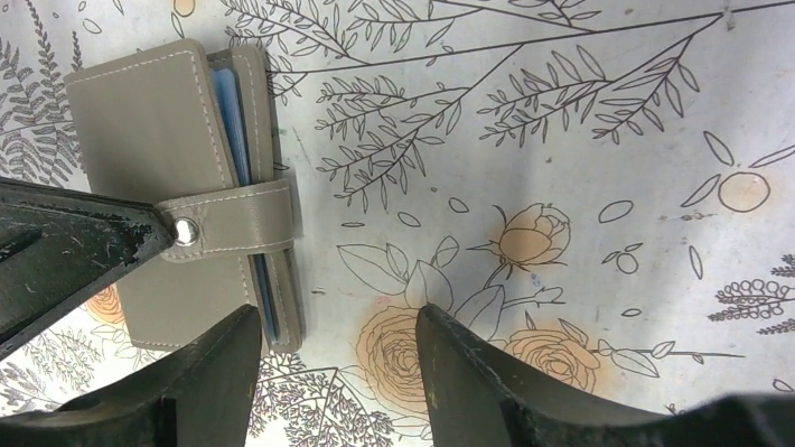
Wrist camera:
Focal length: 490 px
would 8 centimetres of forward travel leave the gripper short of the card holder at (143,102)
No
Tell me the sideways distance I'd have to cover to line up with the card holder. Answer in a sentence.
The horizontal offset in the image from the tool tip to the card holder is 6.4 centimetres to the left.
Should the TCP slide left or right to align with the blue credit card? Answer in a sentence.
To line up with the blue credit card, the gripper must shift left.
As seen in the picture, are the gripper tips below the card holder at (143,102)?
Yes.
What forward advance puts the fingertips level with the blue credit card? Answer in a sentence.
Along the gripper's pointing direction, the blue credit card lies ahead of the fingertips by 5.7 centimetres.
